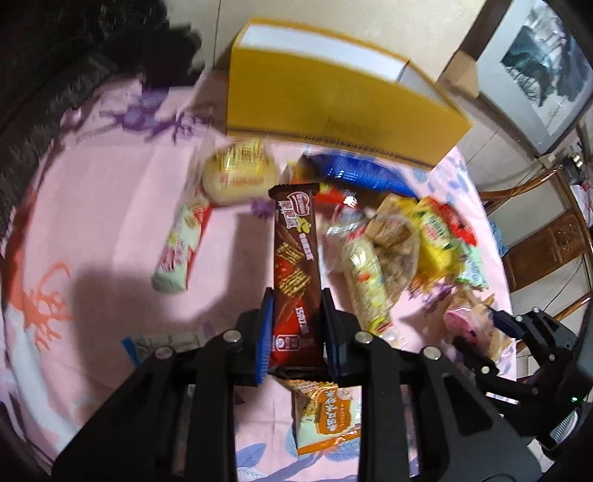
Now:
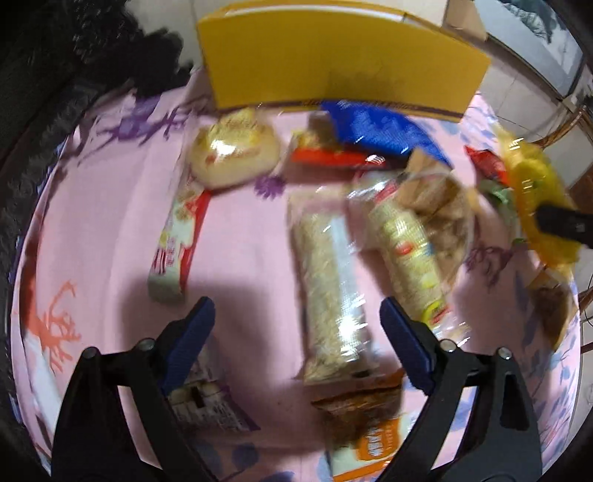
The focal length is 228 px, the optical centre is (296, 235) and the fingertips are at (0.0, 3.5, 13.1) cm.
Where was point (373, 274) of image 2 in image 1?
[337, 292]
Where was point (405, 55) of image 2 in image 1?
[398, 113]
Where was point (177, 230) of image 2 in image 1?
[185, 234]
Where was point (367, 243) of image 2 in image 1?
[336, 267]
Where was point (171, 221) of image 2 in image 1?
[180, 225]
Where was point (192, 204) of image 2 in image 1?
[199, 214]
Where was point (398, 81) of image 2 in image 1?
[384, 132]
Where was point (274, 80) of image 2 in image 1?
[281, 112]
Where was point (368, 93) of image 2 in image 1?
[357, 137]
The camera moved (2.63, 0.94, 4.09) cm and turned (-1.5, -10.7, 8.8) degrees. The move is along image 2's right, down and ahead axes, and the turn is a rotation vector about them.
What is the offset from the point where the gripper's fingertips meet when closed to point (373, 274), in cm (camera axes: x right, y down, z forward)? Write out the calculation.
Match in image 1: (337, 292)
Lens distortion: too large to triangulate
Depth ≈ 14.4 cm
Right of the camera ≈ 5.1 cm
Down from the camera ≈ 2.6 cm
From the fingertips = (right, down, depth) - fingertips = (5.1, 2.6, 14.4) - (0.0, 3.5, 13.1) = (5.1, -0.9, 1.3) cm
Between the fingers? no
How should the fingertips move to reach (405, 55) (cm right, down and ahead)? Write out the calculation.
Match in image 1: (398, 113)
Lens distortion: too large to triangulate
Depth ≈ 15.4 cm
Right of the camera ≈ 10.9 cm
Down from the camera ≈ -18.0 cm
From the fingertips = (right, down, depth) - fingertips = (10.9, -18.0, 15.4) - (0.0, 3.5, 13.1) = (10.9, -21.5, 2.3) cm
Between the fingers? no
